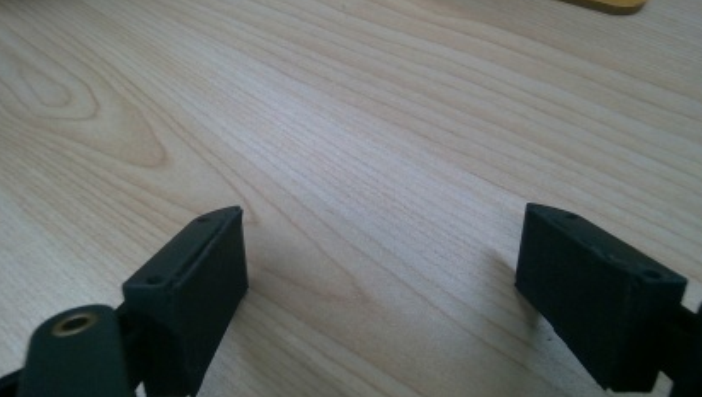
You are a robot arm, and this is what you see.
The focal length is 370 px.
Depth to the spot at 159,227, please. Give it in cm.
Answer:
The estimated depth of the spot at 159,227 from the camera is 11.1 centimeters.
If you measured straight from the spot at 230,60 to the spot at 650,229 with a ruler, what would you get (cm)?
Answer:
The distance of the spot at 230,60 from the spot at 650,229 is about 15.7 centimeters.
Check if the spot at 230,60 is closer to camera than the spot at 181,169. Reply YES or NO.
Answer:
NO.
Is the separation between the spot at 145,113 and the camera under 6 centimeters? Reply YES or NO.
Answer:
NO.
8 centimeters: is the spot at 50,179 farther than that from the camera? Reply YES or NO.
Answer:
YES.
